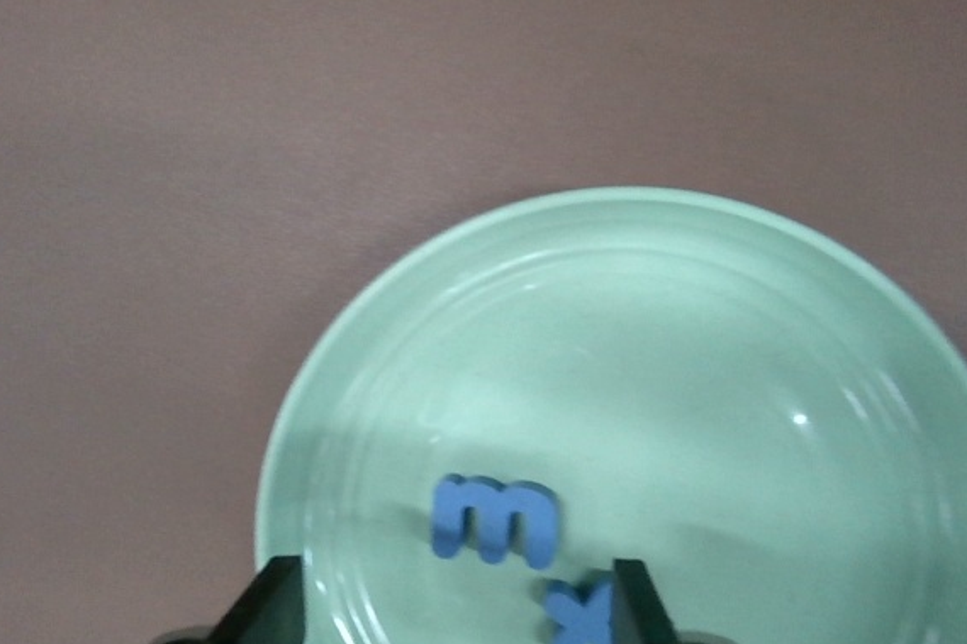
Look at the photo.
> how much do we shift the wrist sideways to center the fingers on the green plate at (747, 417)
Laterally, the green plate at (747, 417) lies away from the gripper tips by 81 millimetres right.
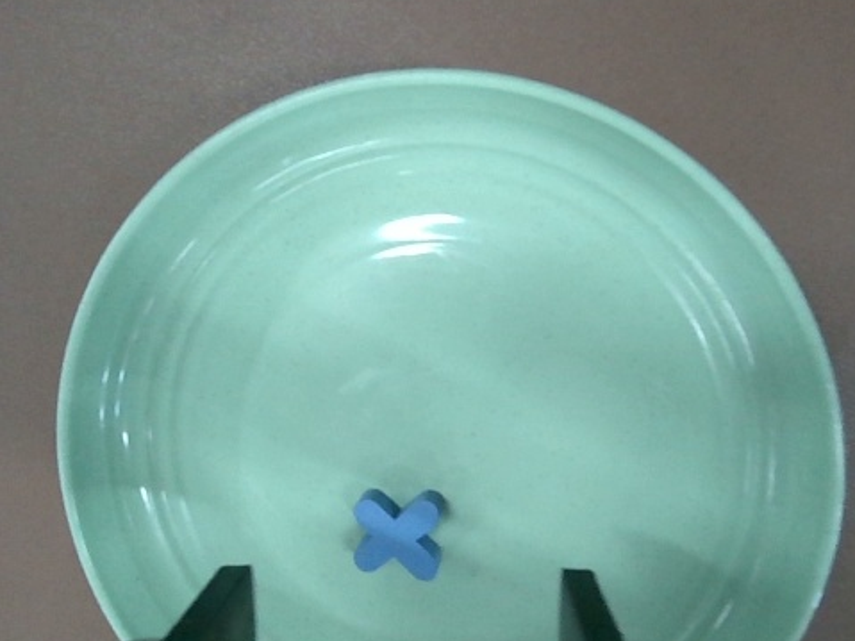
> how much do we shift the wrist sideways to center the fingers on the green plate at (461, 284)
Laterally, the green plate at (461, 284) lies away from the gripper tips by 14 millimetres right.
